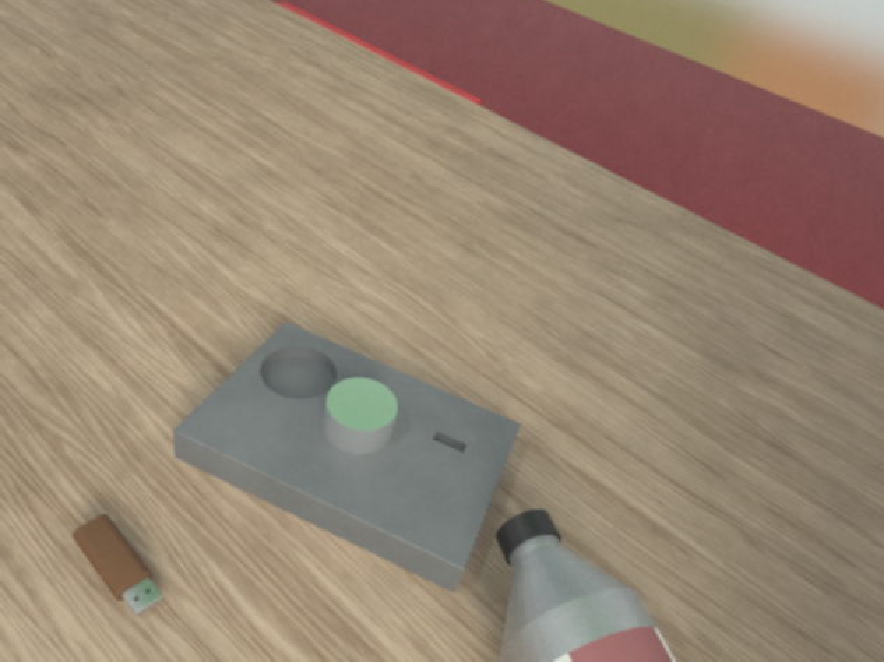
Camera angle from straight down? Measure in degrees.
51 degrees.
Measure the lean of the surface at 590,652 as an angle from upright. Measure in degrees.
65 degrees.
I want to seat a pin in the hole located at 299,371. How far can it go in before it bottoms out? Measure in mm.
9 millimetres.
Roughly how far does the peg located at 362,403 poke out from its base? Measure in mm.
19 millimetres.
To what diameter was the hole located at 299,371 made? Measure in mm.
45 millimetres.
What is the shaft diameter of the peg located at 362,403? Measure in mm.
39 millimetres.
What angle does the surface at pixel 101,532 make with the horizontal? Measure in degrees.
1 degree.
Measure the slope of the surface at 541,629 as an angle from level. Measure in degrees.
49 degrees.
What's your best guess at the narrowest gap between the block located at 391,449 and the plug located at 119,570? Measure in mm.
46 millimetres.
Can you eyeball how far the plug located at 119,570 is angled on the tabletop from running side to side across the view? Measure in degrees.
42 degrees.
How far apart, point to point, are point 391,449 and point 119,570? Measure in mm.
141 millimetres.
